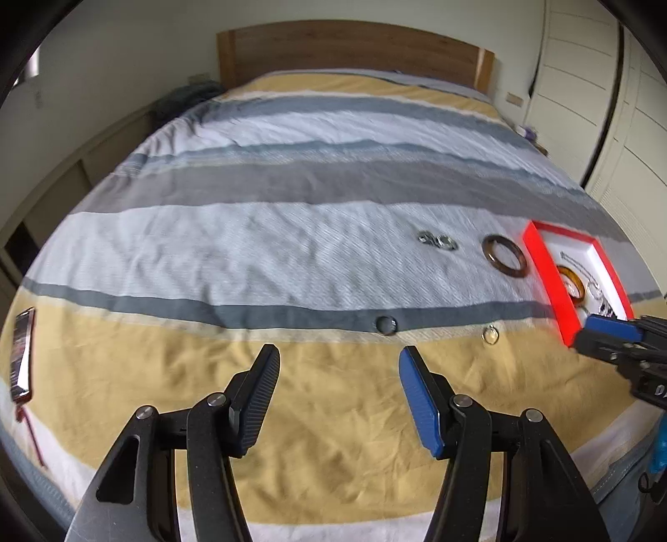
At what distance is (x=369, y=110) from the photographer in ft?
2.498

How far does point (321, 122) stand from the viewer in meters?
0.627

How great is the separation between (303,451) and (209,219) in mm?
314

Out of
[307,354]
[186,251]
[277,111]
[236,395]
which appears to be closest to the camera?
[236,395]

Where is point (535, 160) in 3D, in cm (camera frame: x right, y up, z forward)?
(77.0, 48.1, 69.5)

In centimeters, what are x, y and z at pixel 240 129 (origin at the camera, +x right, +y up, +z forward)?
(-28.9, 45.4, 61.5)

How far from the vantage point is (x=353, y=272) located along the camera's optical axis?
0.898 feet

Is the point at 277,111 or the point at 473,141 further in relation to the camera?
the point at 277,111

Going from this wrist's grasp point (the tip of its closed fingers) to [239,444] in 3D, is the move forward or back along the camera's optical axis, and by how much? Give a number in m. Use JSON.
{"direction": "back", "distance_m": 0.072}

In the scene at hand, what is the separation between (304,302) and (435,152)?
0.502m

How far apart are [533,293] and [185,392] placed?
0.402 meters

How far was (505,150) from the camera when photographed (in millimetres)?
661

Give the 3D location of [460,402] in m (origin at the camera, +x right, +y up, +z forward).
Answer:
(0.040, -0.039, 0.071)

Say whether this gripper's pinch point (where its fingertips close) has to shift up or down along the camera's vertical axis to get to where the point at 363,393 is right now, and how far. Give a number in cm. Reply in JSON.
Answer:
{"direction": "down", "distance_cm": 5.2}

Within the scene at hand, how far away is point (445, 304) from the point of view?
10.00 inches

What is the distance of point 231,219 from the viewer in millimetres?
326

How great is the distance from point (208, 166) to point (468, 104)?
139.0 cm

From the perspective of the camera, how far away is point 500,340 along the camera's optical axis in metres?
0.223

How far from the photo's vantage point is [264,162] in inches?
17.83

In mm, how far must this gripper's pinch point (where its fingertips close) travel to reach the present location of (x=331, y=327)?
104

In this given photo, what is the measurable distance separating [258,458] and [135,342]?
0.539 ft

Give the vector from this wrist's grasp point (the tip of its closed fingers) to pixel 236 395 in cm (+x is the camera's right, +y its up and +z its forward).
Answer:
(-3.4, -0.3, -5.5)

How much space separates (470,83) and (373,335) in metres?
1.969

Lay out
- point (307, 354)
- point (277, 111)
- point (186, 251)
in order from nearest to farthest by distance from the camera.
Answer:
point (307, 354) → point (186, 251) → point (277, 111)

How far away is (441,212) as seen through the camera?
0.355 meters

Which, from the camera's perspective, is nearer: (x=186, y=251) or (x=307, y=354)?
(x=307, y=354)

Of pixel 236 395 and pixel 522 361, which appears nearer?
pixel 236 395
